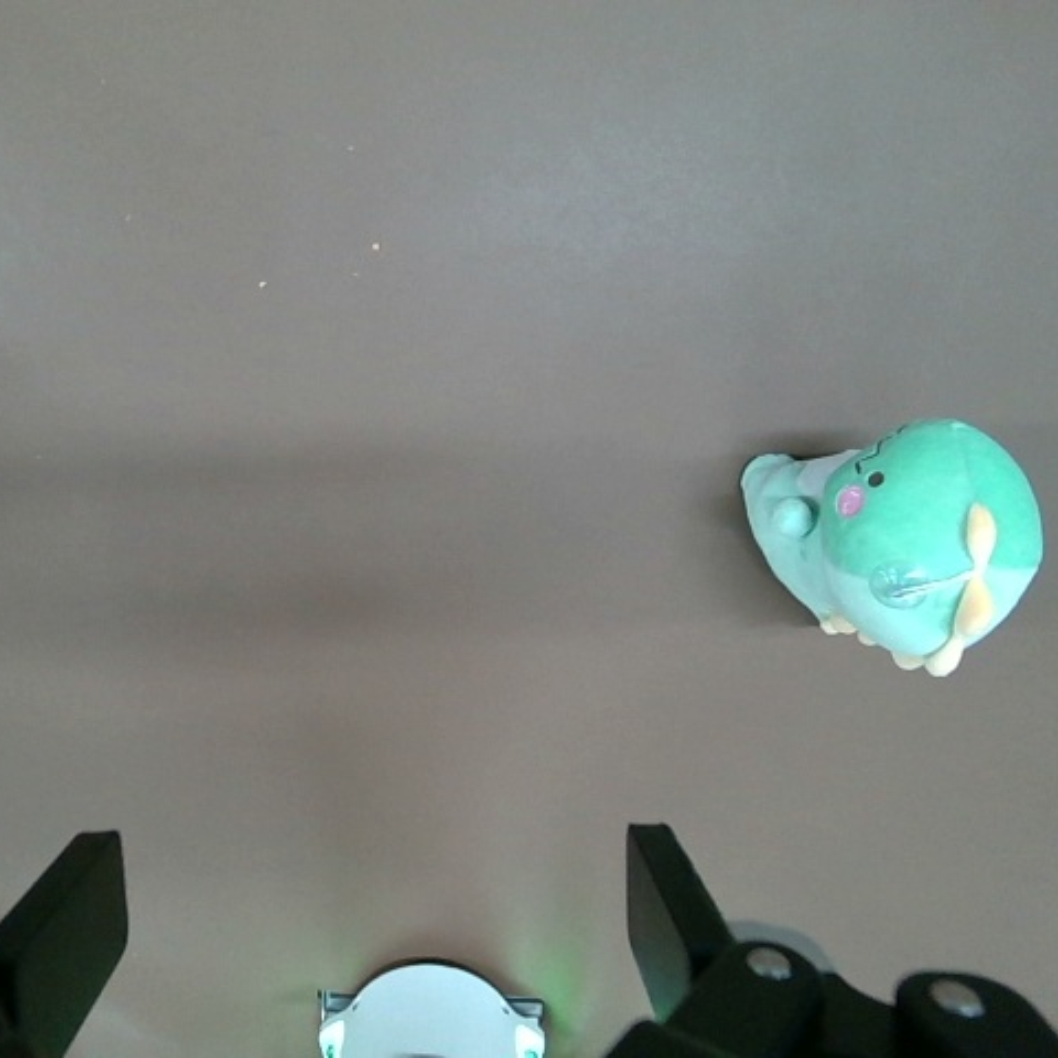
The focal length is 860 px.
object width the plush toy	15.0 cm
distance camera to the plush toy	42.3 cm
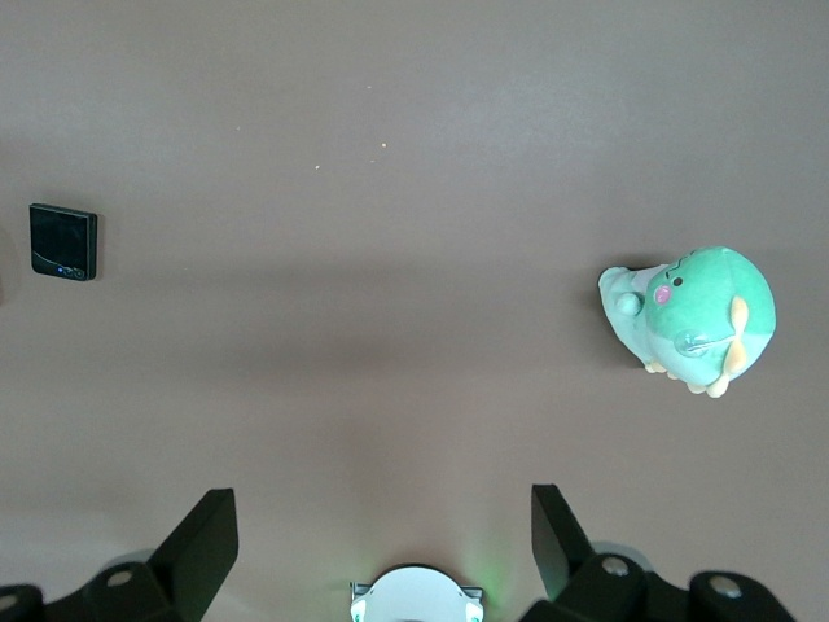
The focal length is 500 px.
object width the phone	7.8 cm
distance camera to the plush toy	42.3 cm
